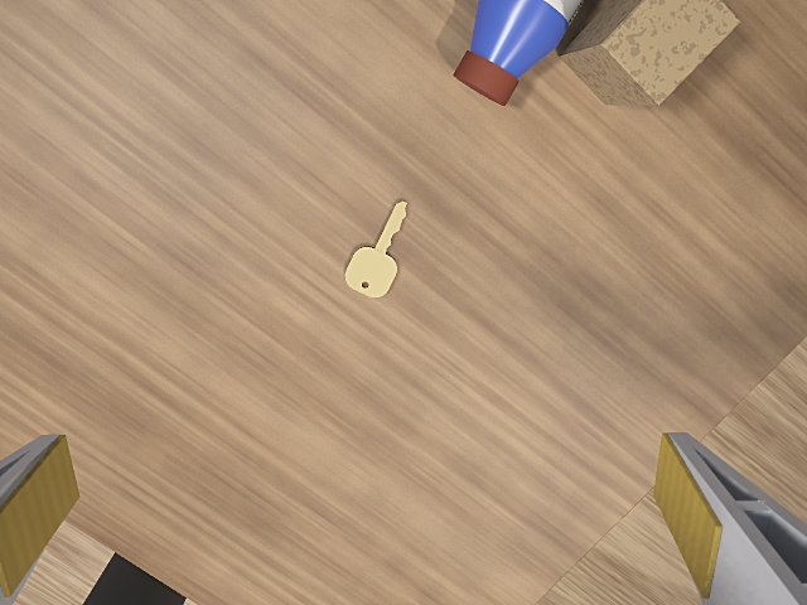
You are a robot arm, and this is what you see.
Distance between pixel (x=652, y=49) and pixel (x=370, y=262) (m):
0.177 meters
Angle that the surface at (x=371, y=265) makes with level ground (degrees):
0 deg
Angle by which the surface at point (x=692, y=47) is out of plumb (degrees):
90 deg
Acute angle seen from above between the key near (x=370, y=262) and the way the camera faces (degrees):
29 deg
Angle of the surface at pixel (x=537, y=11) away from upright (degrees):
81 deg
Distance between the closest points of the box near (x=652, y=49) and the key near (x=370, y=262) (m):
0.108 meters
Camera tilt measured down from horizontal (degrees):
74 deg
